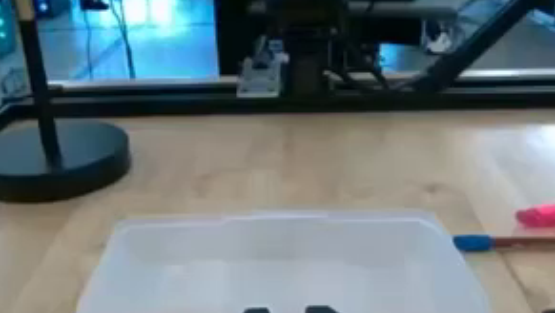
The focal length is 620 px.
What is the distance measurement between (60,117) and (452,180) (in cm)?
49.0

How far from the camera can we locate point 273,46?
0.852 meters

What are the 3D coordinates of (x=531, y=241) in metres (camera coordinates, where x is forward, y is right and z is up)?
(0.468, 0.186, -0.064)

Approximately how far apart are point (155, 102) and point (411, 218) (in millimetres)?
447

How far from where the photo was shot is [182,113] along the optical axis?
783 millimetres

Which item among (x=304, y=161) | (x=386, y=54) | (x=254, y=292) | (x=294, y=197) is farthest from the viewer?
(x=386, y=54)

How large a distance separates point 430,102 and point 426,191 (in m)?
0.240

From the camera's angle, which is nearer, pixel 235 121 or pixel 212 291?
pixel 212 291

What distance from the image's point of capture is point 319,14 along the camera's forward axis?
71.6 centimetres

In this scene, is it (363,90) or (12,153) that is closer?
(12,153)

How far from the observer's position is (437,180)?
58.2 cm

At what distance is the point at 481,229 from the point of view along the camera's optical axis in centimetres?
49.0

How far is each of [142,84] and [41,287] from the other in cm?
48.1

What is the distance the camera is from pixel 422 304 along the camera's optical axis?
0.396m

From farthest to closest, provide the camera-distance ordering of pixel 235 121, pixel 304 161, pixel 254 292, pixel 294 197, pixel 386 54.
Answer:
1. pixel 386 54
2. pixel 235 121
3. pixel 304 161
4. pixel 294 197
5. pixel 254 292

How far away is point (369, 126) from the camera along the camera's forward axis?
0.724m

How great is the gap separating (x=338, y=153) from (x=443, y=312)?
0.285 metres

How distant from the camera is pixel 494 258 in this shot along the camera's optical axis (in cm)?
45.0

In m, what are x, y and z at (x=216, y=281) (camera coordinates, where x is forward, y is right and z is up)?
(0.417, -0.042, -0.086)

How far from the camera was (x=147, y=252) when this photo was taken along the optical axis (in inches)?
16.92

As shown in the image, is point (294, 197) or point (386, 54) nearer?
point (294, 197)

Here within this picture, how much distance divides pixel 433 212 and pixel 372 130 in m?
0.205

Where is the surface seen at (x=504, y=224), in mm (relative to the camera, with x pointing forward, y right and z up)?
(499, 178, -55)
